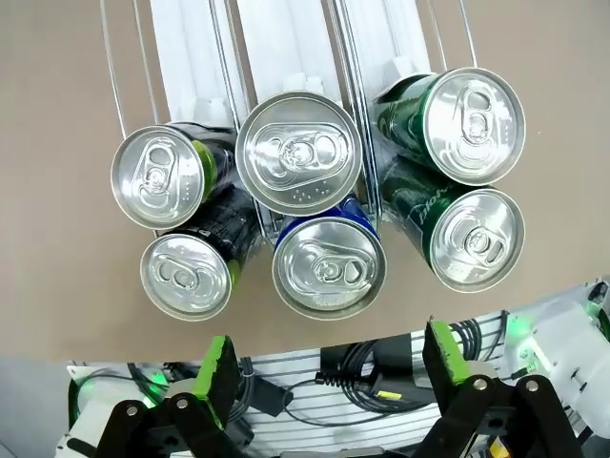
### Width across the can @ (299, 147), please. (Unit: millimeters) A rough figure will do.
about 51 mm

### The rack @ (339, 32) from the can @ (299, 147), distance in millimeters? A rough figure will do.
about 162 mm

